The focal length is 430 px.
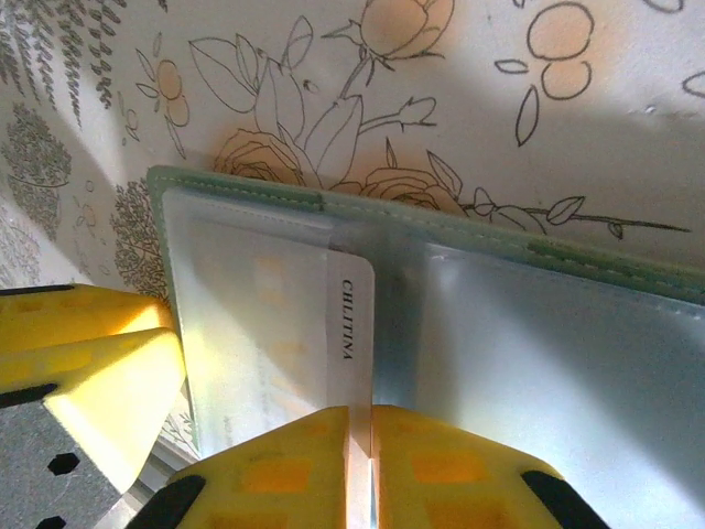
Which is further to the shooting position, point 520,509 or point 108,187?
point 108,187

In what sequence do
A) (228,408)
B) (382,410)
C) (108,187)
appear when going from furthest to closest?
1. (108,187)
2. (228,408)
3. (382,410)

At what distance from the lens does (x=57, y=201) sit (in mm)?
181

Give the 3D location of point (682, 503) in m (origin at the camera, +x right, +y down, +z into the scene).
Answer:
(0.054, 0.039, 0.070)

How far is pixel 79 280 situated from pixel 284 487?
6.89 inches

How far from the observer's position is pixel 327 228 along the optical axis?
0.08 m

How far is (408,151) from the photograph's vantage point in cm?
8.1

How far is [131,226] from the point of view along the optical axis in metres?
0.15

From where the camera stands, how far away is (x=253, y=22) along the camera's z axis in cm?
9.3

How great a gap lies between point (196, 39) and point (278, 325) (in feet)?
0.24

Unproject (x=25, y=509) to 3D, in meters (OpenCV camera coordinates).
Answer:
(-0.076, 0.057, 0.099)

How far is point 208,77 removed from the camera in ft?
0.35

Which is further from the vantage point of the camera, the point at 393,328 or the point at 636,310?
the point at 393,328

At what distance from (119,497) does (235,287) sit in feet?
0.21

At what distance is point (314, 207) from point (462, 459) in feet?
0.18

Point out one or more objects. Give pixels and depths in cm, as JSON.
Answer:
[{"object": "pale credit card", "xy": [350, 331], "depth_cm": 8.7}]

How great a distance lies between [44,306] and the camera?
138 mm

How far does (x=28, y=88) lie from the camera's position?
0.17 metres
